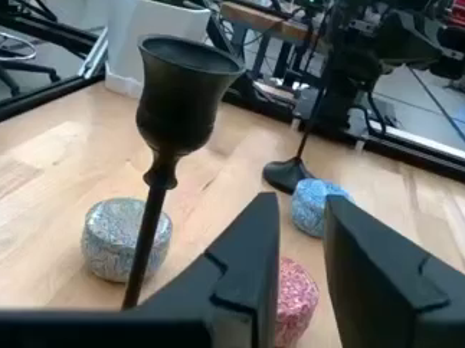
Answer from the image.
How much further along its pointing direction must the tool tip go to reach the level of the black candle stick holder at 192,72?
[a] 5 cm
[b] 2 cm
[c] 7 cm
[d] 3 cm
[d] 3 cm
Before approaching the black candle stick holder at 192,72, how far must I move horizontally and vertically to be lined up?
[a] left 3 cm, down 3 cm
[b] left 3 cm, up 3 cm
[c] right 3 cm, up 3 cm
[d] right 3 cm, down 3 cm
[b] left 3 cm, up 3 cm
